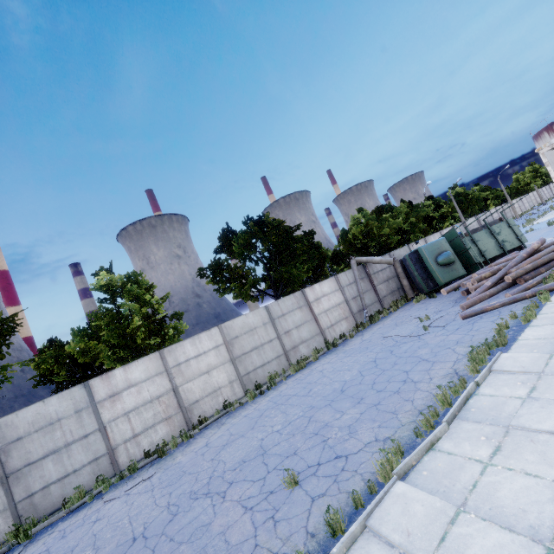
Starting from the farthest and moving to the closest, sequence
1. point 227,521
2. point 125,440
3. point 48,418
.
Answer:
1. point 125,440
2. point 48,418
3. point 227,521

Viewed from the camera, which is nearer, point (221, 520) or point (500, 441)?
point (500, 441)

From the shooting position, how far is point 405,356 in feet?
33.7

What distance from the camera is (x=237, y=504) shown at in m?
6.06

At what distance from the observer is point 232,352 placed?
13969 millimetres

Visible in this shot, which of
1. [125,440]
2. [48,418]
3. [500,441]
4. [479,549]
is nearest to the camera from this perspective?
[479,549]

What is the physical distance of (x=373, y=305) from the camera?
19.5 meters

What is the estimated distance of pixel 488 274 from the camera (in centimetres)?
1390

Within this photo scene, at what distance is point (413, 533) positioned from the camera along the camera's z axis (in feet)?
12.6

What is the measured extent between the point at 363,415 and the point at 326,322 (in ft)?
32.5

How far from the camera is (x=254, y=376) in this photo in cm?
1419

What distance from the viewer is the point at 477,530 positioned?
11.8 ft

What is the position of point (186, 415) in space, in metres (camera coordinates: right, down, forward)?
(-3.99, 6.09, 12.22)

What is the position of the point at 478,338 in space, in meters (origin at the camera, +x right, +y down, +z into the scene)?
(6.64, 2.04, 9.14)

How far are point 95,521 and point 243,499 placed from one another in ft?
16.9

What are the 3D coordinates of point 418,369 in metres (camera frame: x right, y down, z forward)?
(4.49, 2.93, 8.79)

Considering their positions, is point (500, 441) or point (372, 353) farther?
point (372, 353)

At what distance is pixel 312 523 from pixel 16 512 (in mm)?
10764

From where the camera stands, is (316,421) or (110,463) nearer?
(316,421)

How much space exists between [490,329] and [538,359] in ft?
10.1

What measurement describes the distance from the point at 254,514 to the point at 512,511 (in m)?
4.35

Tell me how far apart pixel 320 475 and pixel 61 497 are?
395 inches

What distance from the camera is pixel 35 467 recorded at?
9664mm
